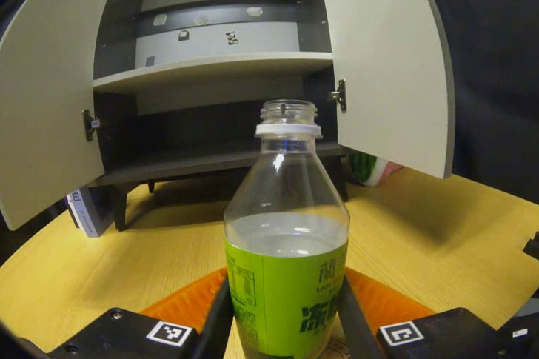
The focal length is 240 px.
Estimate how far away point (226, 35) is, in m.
0.551
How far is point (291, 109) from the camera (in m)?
0.102
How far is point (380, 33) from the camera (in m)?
0.233
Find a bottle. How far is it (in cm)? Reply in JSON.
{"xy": [287, 258], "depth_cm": 8.7}
